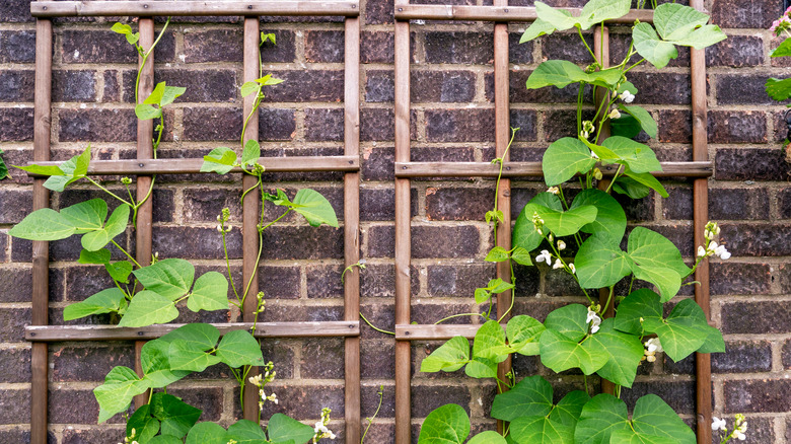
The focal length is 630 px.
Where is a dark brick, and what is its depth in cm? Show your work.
Pixel: (109, 48)
Edge pixels: (62, 46), (174, 50)
Size in pixels = sqrt((174 - 62)^2 + (50 - 46)^2) = 112 px
True size: about 21.9 cm
Depth = focal length * true size / size in pixels = 630 * 21.9 / 112 = 123.2 cm
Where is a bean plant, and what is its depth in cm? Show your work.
Pixel: (173, 286)
Edge pixels: (116, 24), (210, 441)
Size in pixels = sqrt((210 - 116)^2 + (441 - 24)^2) = 427 px
True size: about 76.7 cm
Depth = focal length * true size / size in pixels = 630 * 76.7 / 427 = 113.2 cm
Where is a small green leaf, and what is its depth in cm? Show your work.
Pixel: (95, 304)
Edge pixels: (63, 315), (123, 295)
Size in pixels = sqrt((123 - 63)^2 + (315 - 295)^2) = 63 px
True size: about 11.6 cm
Depth = focal length * true size / size in pixels = 630 * 11.6 / 63 = 116.0 cm
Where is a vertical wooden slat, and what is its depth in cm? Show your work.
Pixel: (250, 206)
Edge pixels: (250, 17), (250, 419)
Size in pixels = 419 - 17 = 402 px
True size: about 76.1 cm
Depth = focal length * true size / size in pixels = 630 * 76.1 / 402 = 119.3 cm
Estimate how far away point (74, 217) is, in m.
1.153
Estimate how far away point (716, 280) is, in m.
1.242
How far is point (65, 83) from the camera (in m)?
1.224
